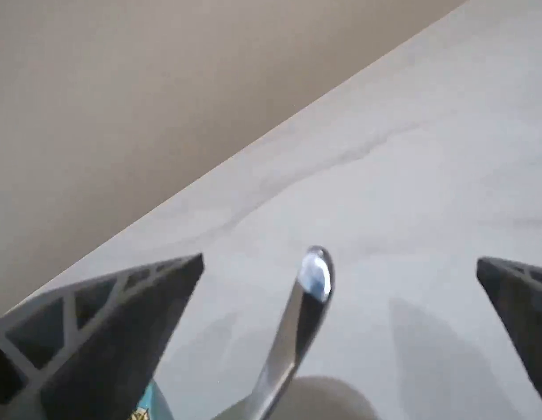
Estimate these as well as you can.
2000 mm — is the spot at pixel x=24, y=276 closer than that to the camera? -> Yes
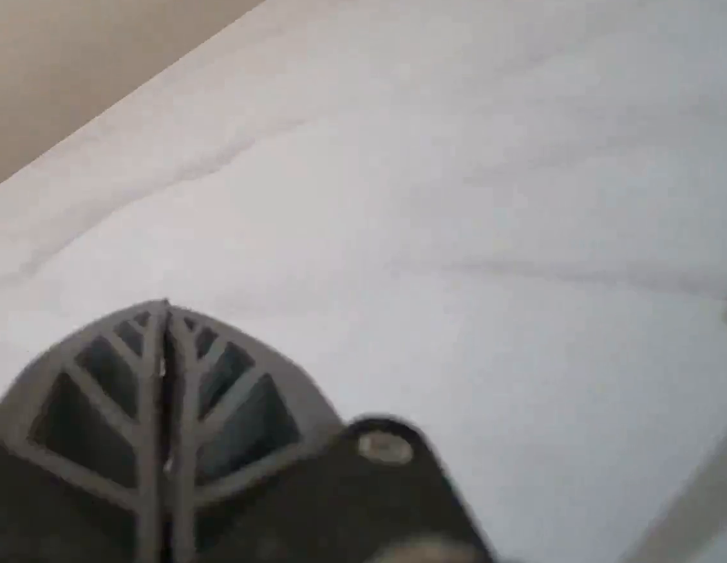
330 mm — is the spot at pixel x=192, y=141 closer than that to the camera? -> No
